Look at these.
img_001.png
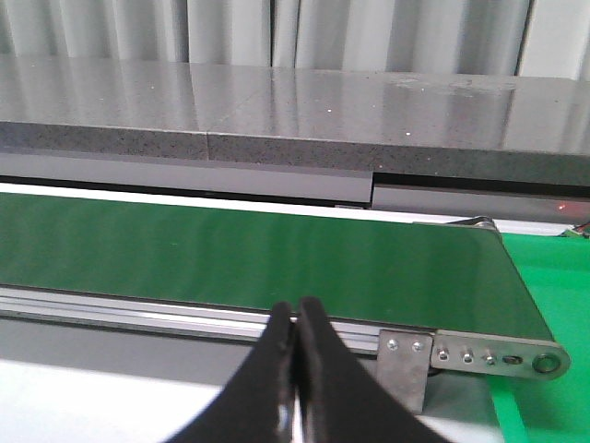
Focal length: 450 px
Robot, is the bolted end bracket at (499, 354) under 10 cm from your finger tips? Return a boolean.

false

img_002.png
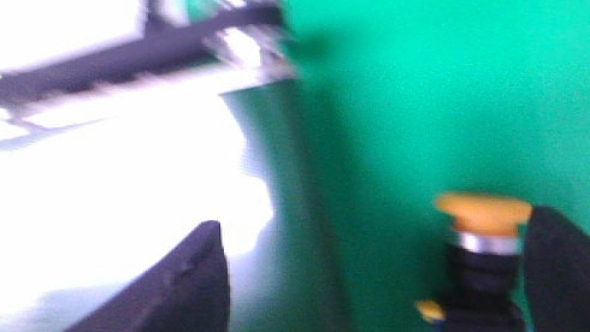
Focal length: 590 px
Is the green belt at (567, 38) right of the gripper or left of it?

right

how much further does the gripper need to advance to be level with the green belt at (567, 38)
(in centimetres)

14.1

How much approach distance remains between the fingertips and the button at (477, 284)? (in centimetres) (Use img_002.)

7.7

